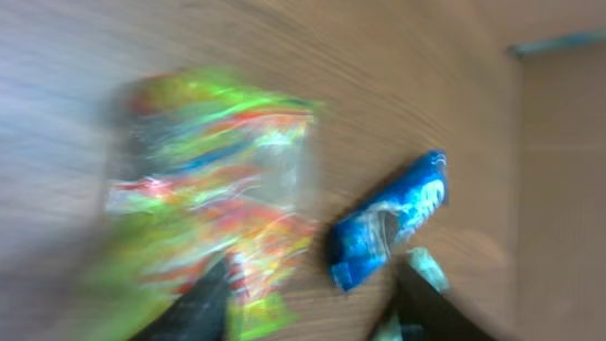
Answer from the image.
[INFO] forward reach from the fingertips to the blue Oreo pack at (387, 218) (cm): 19
[INFO] lateral correction for the blue Oreo pack at (387, 218): right
